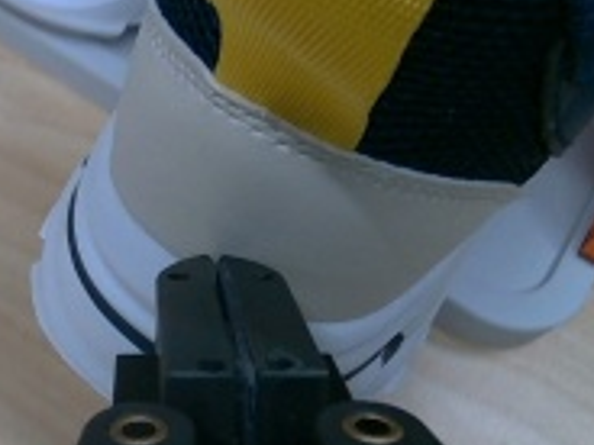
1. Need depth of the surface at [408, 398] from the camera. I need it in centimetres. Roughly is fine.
17 cm.
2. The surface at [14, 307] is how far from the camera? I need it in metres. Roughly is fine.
0.16 m.
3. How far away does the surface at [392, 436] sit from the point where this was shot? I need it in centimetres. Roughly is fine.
7 cm.
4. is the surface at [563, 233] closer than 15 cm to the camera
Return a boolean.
False
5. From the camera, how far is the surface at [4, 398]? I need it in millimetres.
148 mm.
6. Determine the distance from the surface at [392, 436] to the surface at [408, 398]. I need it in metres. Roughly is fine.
0.11 m.
